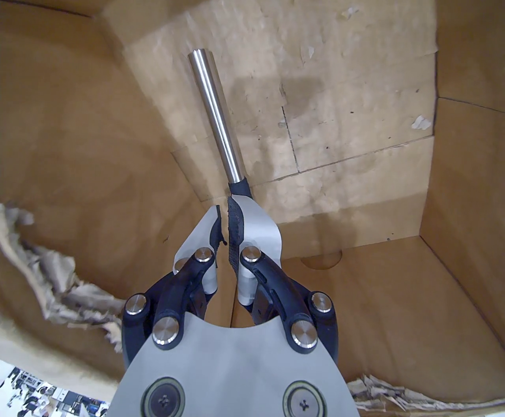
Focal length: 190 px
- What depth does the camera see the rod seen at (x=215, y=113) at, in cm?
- 14.8cm
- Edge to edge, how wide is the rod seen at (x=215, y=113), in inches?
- 0.6in
